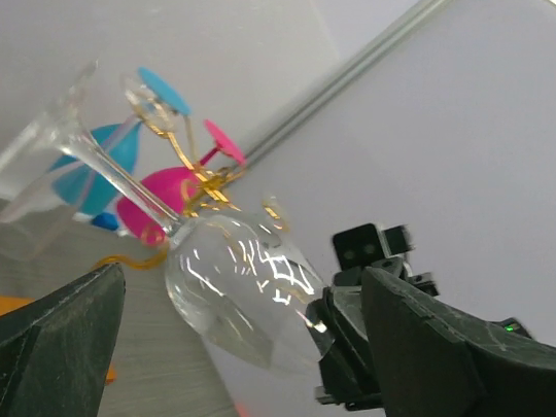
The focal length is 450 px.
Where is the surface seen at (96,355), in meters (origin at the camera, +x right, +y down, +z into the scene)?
(-0.050, 0.041, 0.118)

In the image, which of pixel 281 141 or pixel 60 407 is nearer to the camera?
pixel 60 407

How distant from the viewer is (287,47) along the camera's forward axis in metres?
0.83

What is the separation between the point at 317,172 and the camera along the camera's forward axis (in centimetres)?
95.0

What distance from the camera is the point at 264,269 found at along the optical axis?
226mm

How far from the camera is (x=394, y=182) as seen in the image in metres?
0.89

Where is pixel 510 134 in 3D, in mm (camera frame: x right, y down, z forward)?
(419, -133, 834)

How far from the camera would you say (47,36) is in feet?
1.84

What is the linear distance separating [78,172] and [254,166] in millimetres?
597

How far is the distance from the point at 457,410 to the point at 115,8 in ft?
2.10

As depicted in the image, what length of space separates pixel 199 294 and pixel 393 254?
19.8 centimetres

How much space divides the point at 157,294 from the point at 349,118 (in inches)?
21.35

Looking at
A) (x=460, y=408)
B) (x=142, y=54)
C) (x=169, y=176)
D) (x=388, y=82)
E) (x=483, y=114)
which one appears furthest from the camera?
(x=388, y=82)

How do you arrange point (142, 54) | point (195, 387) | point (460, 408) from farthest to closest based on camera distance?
1. point (195, 387)
2. point (142, 54)
3. point (460, 408)

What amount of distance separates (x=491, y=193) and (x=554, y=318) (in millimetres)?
230

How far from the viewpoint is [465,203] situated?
82.9 centimetres

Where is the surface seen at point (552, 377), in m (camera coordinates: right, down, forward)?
(0.035, 0.022, 0.059)

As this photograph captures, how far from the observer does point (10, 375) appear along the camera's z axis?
0.07 metres

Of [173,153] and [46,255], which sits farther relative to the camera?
[173,153]

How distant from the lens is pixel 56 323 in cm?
9.3

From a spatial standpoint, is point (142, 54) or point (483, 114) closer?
point (142, 54)

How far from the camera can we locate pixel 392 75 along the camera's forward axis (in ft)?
3.12

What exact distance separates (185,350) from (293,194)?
38.8 cm
